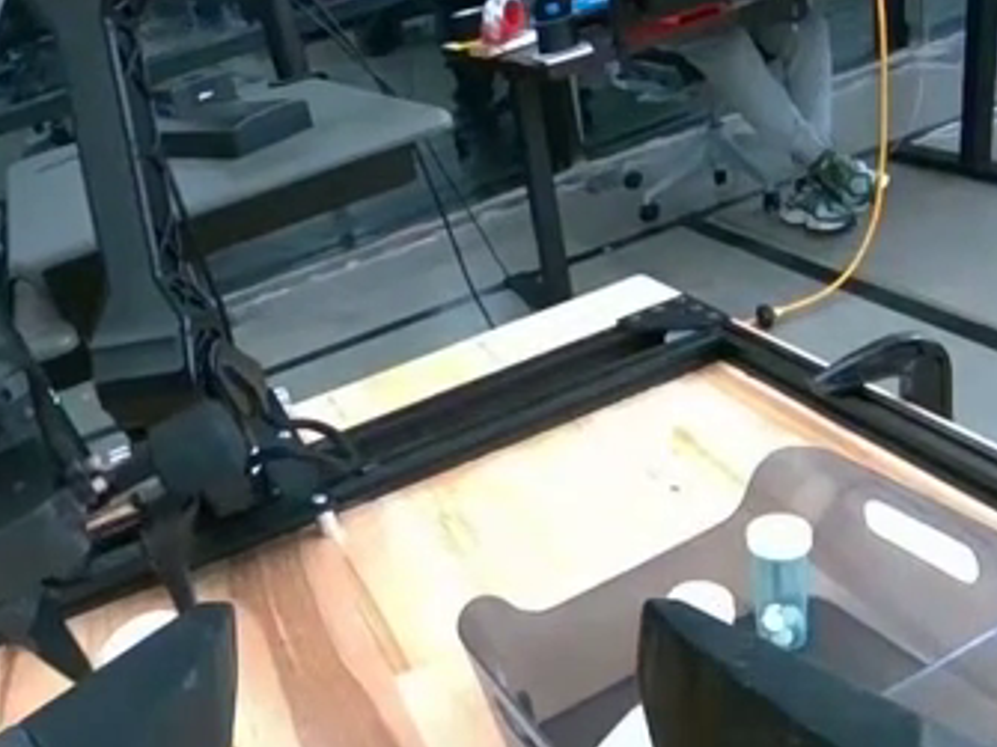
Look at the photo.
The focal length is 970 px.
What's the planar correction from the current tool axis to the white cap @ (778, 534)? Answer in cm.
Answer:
Right by 17.1cm / down by 11.9cm
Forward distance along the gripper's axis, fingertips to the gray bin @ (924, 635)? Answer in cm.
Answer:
26.3cm
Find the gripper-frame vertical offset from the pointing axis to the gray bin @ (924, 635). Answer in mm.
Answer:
Down by 154mm
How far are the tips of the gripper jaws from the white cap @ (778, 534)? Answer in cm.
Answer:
35.8cm
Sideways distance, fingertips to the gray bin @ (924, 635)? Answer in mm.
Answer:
Right by 228mm
